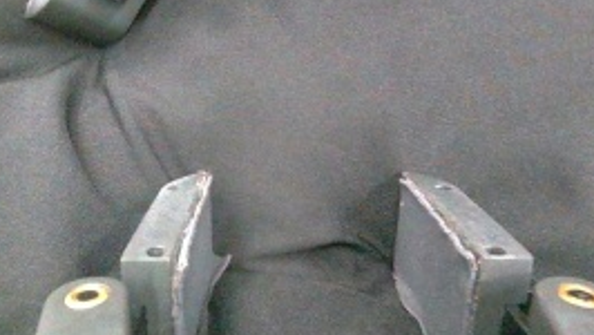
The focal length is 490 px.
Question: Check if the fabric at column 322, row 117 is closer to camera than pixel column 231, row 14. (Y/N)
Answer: Y

